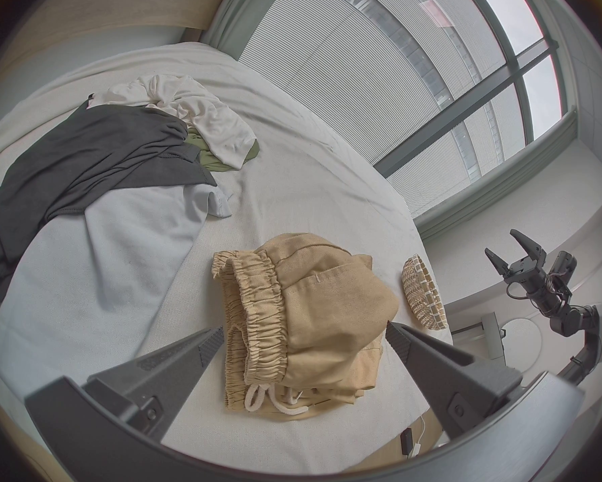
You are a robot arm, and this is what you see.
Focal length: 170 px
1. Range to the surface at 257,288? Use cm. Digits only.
12.2
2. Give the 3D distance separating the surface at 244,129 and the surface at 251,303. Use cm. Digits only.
37.6
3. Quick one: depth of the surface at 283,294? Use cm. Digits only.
12.9
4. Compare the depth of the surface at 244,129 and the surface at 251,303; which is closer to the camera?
surface at 251,303
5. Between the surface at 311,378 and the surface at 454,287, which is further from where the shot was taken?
surface at 454,287
